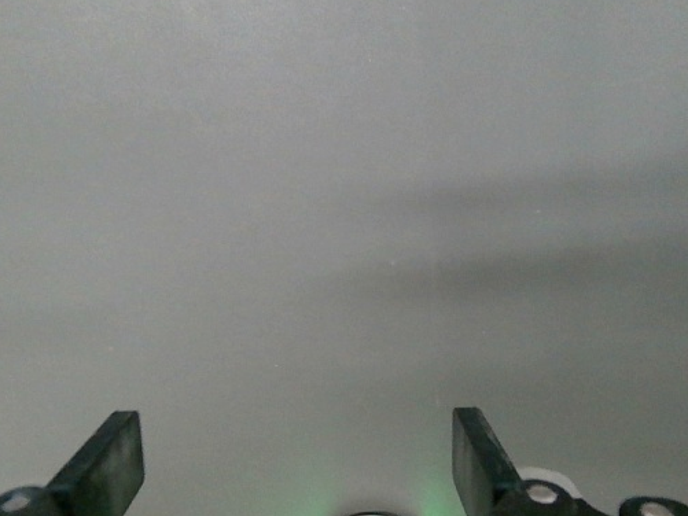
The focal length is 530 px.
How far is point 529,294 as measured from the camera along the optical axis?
0.575 m

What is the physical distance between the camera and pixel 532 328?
23.18 inches

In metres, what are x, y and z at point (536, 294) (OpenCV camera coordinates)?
(0.206, 0.039, 0.575)

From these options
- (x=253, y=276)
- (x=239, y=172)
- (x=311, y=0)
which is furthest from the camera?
(x=253, y=276)

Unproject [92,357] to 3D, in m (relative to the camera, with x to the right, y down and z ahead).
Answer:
(-0.295, 0.117, 0.619)

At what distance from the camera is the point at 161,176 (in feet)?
1.774

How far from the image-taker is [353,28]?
1.596 ft

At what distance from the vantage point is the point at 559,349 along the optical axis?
596 millimetres

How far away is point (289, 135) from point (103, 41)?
19.7 cm

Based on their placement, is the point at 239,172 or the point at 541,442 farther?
the point at 541,442

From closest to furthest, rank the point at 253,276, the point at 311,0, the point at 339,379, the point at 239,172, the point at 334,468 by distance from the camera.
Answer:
the point at 311,0 < the point at 239,172 < the point at 253,276 < the point at 339,379 < the point at 334,468

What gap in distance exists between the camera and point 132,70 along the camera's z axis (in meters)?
0.505

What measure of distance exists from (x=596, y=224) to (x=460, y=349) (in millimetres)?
195

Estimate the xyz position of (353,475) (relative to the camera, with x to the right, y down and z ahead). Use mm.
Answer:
(12, 270, 667)

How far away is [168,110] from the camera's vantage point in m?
0.518

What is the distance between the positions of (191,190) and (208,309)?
5.37 inches

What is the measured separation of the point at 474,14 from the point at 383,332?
1.100 feet

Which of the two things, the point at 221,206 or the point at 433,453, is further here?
the point at 433,453

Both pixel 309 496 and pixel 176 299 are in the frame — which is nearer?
pixel 176 299

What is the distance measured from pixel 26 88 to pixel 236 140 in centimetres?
21.5

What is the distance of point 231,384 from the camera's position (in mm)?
626

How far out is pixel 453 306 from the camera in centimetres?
58.2

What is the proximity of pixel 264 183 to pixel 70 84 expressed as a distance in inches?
8.37
